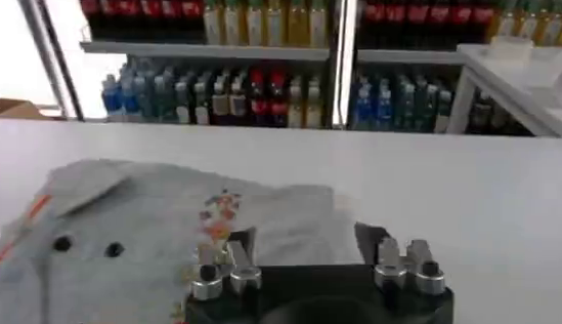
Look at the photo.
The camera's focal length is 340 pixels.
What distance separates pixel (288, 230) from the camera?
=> It's 13.0 in away.
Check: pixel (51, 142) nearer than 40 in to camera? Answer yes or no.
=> yes
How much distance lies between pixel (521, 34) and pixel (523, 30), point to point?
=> I'd say 0.5 in.
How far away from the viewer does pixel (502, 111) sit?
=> The camera is 47.3 in from pixel (502, 111).
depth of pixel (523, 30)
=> Looks like 42.2 in.
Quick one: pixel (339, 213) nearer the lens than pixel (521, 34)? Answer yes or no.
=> yes
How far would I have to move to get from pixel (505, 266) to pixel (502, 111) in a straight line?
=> Straight line: 44.8 in.
